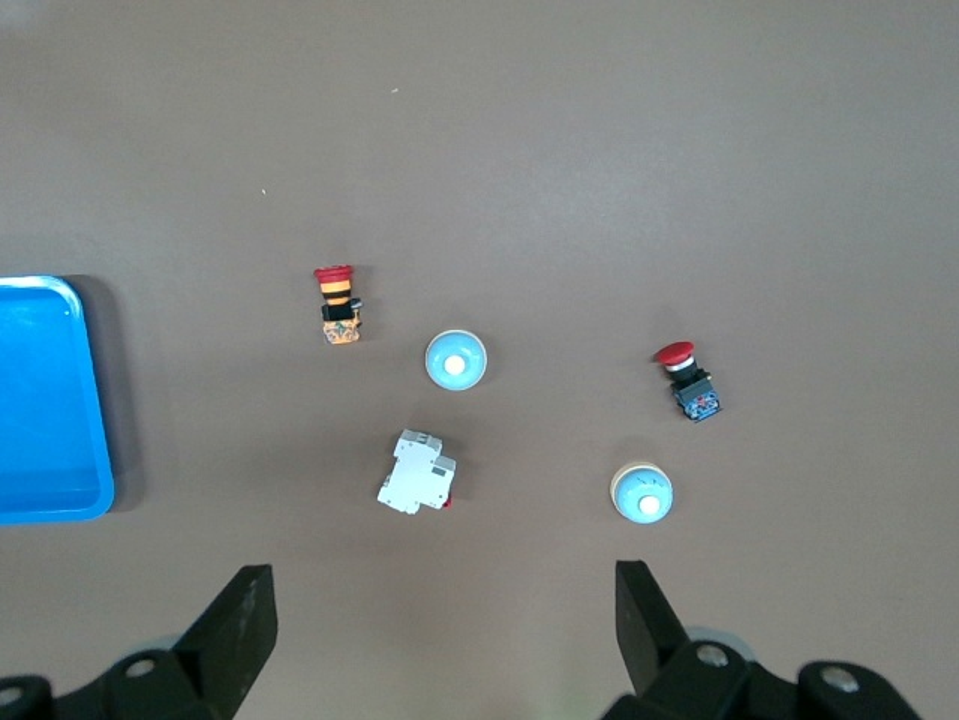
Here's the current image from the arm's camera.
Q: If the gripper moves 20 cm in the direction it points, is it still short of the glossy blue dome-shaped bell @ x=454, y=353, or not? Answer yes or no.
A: Yes.
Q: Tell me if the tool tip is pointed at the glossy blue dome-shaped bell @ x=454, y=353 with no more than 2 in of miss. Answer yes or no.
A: Yes.
